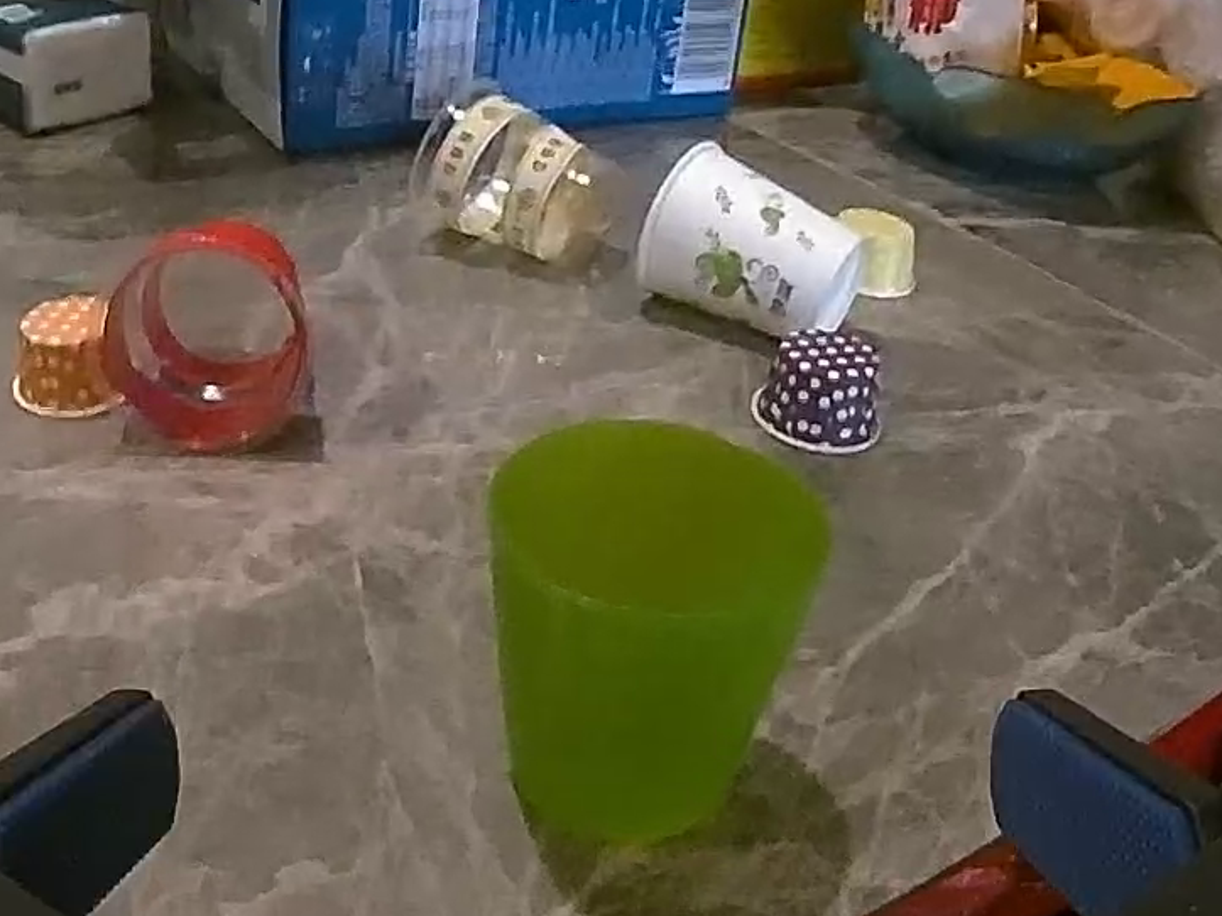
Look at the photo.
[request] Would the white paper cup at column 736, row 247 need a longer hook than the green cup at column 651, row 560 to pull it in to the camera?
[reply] yes
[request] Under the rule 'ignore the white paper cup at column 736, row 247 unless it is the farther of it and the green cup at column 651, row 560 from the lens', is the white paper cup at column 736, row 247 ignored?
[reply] no
